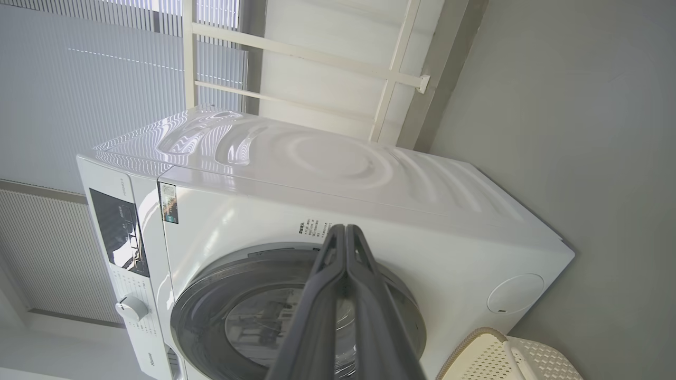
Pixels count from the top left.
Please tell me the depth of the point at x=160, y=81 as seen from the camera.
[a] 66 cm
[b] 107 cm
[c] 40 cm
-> b
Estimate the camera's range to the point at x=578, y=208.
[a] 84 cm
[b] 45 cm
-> b
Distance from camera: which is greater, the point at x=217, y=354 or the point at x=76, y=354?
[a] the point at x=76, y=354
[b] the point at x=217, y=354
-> a
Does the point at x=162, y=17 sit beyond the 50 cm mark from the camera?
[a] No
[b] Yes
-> b
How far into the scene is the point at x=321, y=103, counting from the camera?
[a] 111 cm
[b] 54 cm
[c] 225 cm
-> a
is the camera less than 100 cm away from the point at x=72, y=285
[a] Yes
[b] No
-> b
